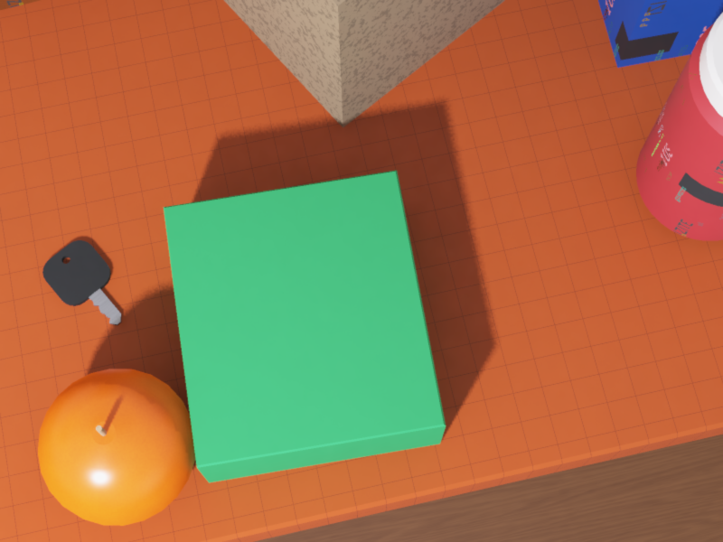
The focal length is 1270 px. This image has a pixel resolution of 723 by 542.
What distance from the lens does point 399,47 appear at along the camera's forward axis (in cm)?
59.8

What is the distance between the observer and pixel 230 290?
1.828 ft

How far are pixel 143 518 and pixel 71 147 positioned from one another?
19.5 cm

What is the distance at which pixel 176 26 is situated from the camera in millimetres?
647

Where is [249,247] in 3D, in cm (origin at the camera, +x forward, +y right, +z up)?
(56.3, -5.0, 1.1)

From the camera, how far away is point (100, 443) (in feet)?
1.703

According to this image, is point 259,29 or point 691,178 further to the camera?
point 259,29

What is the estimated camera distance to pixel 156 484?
0.527 metres

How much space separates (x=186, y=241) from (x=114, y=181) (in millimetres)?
78

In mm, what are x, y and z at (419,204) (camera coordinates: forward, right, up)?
(617, 28, 32)

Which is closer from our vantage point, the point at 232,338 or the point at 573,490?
the point at 232,338

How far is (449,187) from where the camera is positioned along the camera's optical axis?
2.033 feet

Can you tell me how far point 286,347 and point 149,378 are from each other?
0.061m

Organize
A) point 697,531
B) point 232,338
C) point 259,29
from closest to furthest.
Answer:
point 232,338
point 259,29
point 697,531

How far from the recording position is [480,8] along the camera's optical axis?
0.635 metres

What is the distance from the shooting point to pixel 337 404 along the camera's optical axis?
0.541 metres

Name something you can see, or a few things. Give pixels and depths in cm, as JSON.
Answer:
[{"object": "box", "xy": [302, 327], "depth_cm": 55.2}]

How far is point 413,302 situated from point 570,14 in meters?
0.193
